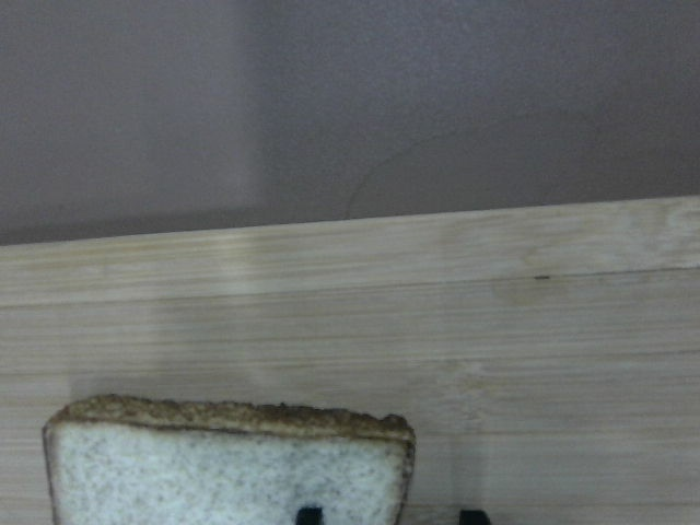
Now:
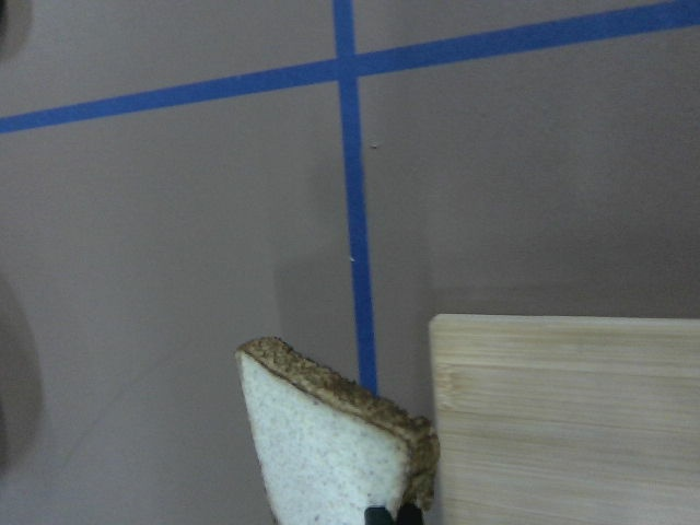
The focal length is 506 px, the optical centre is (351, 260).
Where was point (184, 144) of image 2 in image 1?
out of view
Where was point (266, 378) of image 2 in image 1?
moved
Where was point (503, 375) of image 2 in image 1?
[30, 318]
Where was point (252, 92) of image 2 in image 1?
out of view
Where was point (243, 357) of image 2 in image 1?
moved
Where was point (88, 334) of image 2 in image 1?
out of view
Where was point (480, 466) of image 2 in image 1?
[21, 446]
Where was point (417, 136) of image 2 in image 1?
out of view
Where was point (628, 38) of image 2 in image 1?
out of view
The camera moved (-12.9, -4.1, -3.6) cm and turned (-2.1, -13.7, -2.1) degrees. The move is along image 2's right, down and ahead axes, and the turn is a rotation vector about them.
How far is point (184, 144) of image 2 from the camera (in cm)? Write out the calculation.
In image 1: out of view, so can't triangulate
Depth by eye: about 28.5 cm
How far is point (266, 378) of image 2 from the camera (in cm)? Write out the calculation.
In image 1: it moved, so can't triangulate
Depth by eye: about 16.9 cm
